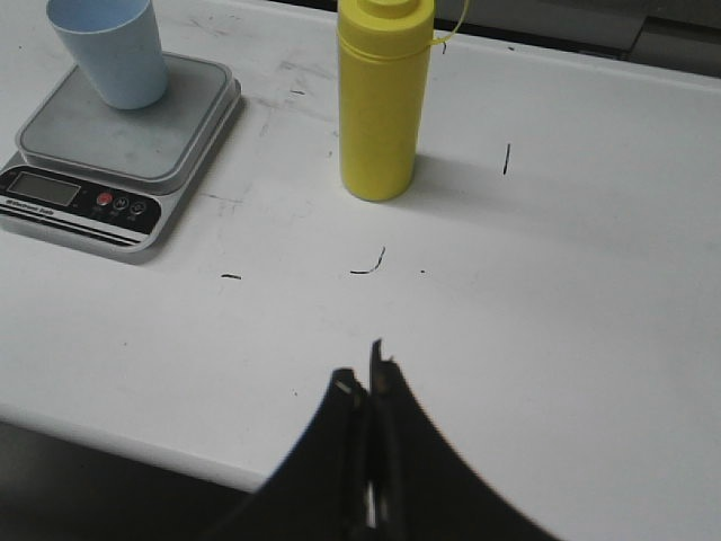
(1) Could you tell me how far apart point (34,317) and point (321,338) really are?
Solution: 20.8 centimeters
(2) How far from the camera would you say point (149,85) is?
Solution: 45.1 centimeters
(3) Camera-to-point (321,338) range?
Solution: 40.2 centimeters
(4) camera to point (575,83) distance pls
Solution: 55.5 centimeters
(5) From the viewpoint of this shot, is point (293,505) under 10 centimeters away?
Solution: yes
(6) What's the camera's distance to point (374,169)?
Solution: 43.7 centimeters
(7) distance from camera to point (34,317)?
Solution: 40.4 centimeters
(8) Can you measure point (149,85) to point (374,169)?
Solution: 19.5 centimeters
